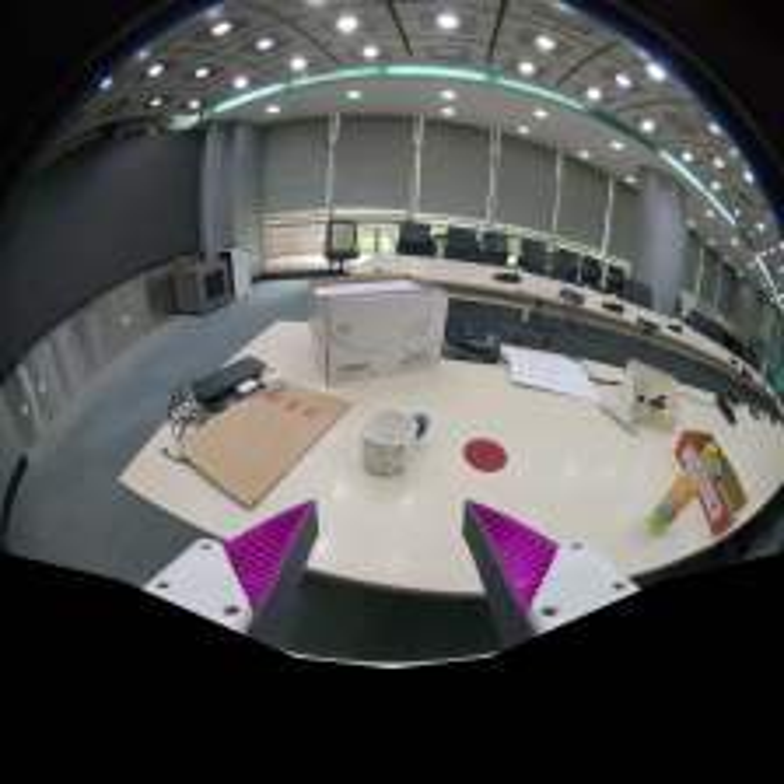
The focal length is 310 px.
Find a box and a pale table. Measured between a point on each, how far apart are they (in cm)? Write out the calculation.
Box: at (376, 334), depth ≈ 72.0 cm
Pale table: at (526, 491), depth ≈ 49.9 cm
Offset in the image plane ≈ 42.6 cm
Depth offset = 72.0 − 49.9 = 22.1 cm
Total distance = √(offset in the image plane² + depth offset²) = √(42.6² + 22.1²) = 48.0 cm
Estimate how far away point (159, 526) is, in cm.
108.4
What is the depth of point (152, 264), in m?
2.65
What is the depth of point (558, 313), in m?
1.87
